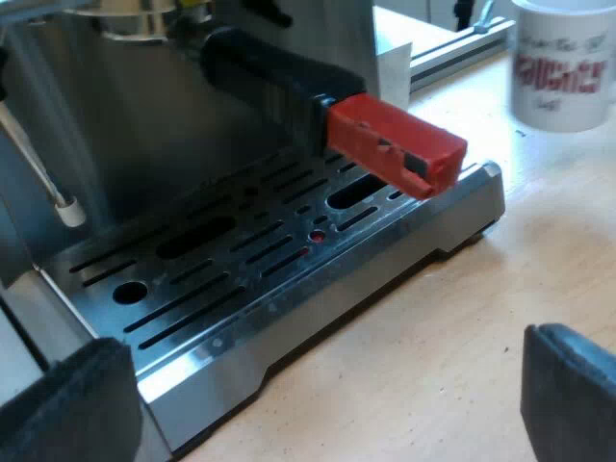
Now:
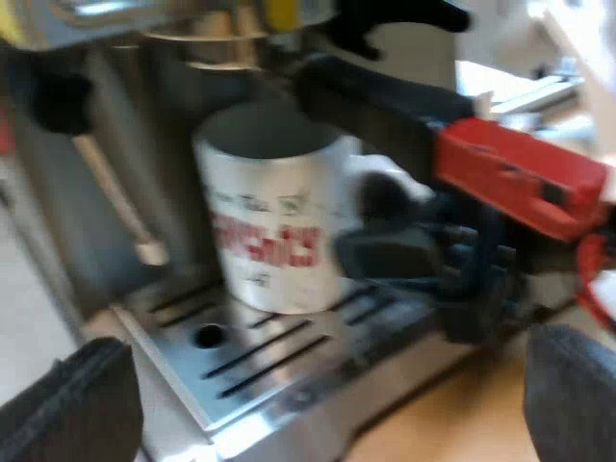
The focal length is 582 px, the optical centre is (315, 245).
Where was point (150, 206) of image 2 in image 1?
[66, 168]
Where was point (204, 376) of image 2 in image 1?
[126, 330]
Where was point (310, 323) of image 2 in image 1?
[227, 276]
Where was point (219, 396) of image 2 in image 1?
[142, 346]
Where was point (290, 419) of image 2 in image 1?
[209, 363]
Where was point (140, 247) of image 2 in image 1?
[58, 211]
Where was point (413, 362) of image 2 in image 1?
[322, 308]
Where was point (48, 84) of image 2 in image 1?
out of view
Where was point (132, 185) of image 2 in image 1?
[47, 148]
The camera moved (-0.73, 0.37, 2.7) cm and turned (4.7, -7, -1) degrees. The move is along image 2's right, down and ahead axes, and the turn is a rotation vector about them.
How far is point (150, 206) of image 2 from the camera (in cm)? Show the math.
In image 1: (66, 168)
Lens distortion: small
With the camera's turn undone = (66, 168) rotated by (-4.7, 7, 1) degrees = (149, 215)
Disparity in y = 215 − 206 = 9 px, too small to triangulate
Depth by eye ≈ 32.2 cm
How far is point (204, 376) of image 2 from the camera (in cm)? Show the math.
In image 1: (126, 330)
Lens distortion: small
With the camera's turn undone = (126, 330) rotated by (-4.7, 7, 1) degrees = (198, 373)
Disparity in x = 198 − 204 = -6 px, too small to triangulate
Depth by eye ≈ 29.0 cm
